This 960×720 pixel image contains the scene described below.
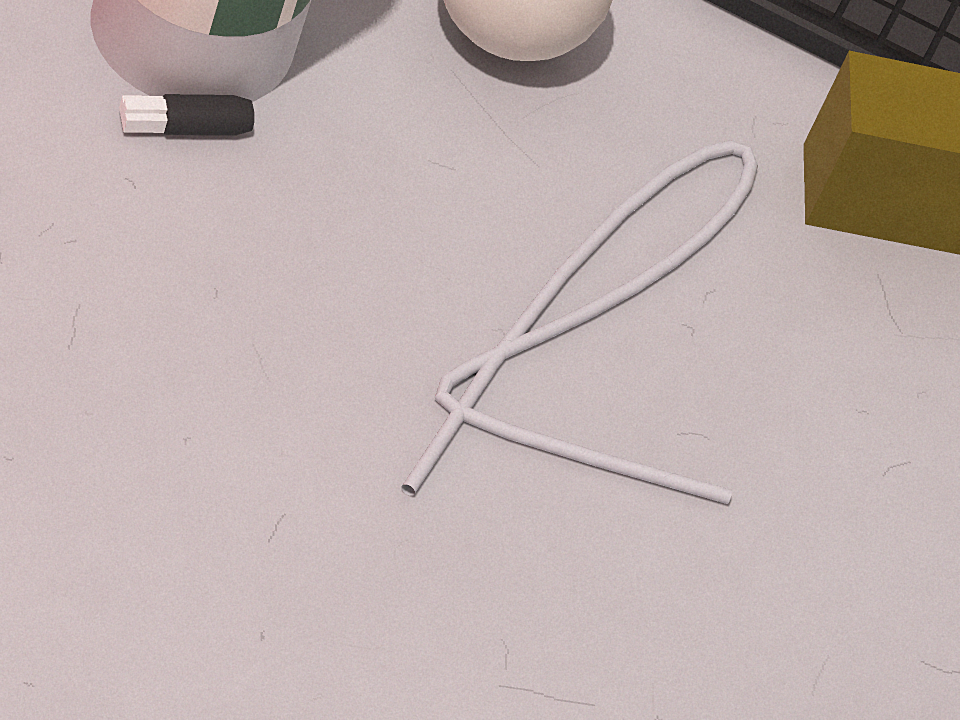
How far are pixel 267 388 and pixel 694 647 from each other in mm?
170

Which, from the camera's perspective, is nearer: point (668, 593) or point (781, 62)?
point (668, 593)

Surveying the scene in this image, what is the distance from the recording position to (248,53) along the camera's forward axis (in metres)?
1.327

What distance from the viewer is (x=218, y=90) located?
1.339m

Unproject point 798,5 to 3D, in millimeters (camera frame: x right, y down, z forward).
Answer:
(123, -136, 1435)

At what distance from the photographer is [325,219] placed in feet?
4.359

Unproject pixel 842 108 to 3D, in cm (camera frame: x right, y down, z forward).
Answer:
(13.3, -9.2, 136.3)

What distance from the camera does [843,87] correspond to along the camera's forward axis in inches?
53.83

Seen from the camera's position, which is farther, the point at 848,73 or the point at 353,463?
the point at 848,73

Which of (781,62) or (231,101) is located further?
(781,62)

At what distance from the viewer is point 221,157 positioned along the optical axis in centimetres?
133.4

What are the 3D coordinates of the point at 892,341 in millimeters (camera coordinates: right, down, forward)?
(151, -7, 1361)

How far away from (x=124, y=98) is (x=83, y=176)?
3.4cm

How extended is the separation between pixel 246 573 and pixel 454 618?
0.233 feet

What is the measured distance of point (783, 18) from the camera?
143.2 centimetres

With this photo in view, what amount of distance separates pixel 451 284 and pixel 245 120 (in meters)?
0.095

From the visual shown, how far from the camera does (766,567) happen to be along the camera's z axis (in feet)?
4.211

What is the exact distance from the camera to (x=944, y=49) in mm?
1436

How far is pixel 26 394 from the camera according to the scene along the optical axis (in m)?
1.250

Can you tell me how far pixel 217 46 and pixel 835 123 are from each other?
230mm

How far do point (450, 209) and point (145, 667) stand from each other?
0.235 metres
